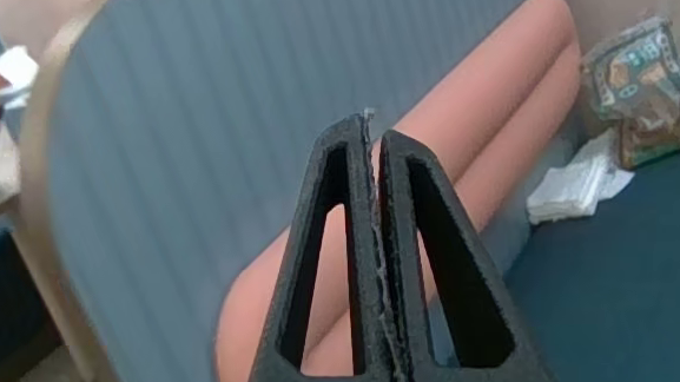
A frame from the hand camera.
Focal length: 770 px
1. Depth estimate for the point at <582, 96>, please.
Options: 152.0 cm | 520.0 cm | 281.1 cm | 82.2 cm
152.0 cm
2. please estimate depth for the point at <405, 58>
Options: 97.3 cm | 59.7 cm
97.3 cm
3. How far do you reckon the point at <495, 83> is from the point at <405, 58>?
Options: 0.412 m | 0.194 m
0.194 m
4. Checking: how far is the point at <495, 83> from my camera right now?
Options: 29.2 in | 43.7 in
43.7 in
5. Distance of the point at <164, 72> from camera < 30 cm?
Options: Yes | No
No
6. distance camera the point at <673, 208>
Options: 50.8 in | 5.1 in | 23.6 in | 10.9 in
50.8 in
